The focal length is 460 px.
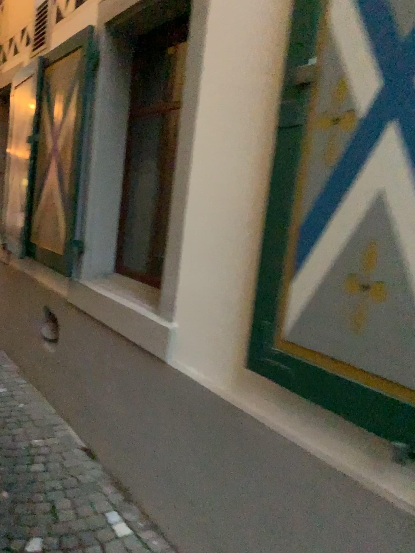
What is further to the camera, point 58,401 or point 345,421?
point 58,401

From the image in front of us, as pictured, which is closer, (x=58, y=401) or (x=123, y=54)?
(x=123, y=54)

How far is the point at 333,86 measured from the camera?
1248mm

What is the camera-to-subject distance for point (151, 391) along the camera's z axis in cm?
212

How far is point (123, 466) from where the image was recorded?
231 cm

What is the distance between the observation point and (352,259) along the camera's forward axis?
1.19m

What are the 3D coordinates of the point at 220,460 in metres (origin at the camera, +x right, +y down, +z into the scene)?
(0.05, 0.70, 1.69)

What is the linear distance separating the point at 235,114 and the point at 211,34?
380 mm

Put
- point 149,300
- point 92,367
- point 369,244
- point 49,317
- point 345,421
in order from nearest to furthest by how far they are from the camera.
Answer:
point 369,244 → point 345,421 → point 149,300 → point 92,367 → point 49,317

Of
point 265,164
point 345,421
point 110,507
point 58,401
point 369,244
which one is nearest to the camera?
point 369,244

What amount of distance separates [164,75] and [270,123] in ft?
5.44

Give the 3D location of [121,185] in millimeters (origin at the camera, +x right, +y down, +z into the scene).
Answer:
(-536, -530, 2877)

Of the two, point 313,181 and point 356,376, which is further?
point 313,181

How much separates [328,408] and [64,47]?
3068mm

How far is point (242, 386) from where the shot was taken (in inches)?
64.9

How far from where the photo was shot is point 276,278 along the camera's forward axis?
4.95ft

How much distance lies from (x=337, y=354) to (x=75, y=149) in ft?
7.63

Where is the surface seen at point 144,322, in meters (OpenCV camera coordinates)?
(-0.29, 0.24, 2.16)

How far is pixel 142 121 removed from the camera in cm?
288

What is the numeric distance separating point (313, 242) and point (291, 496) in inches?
30.7

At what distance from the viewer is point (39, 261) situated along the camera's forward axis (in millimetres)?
3445

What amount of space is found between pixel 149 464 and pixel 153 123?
2004 mm

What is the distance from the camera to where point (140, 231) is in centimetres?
298
